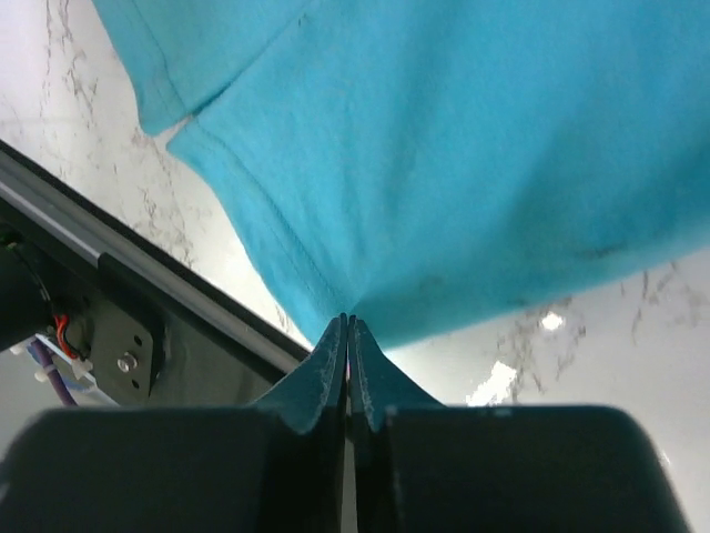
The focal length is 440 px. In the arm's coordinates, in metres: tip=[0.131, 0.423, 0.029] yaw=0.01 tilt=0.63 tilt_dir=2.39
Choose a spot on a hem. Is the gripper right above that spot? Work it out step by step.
Hem: at (346, 302)
Where the gripper would land: (362, 312)
Offset right in the image: about -0.006 m
Offset up in the image: about 0.002 m
Image right, in the arm's axes = (cos(yaw), sin(yaw)) = (cos(0.01), sin(0.01)) = (1.000, 0.010)
Image up, in the arm's axes = (-sin(yaw), cos(yaw)) = (-0.010, 1.000)
Move = offset right * image right + offset up * image up = -0.006 * (1.000, 0.010) + 0.002 * (-0.010, 1.000) = (-0.006, 0.002) m
New position = tip + move = (0.131, 0.423) + (-0.006, 0.002) = (0.125, 0.425) m
Length of the move = sqrt((-0.006)^2 + 0.002^2) = 0.006 m
Lined up (within 0.02 m)? 0.006 < 0.02, so yes
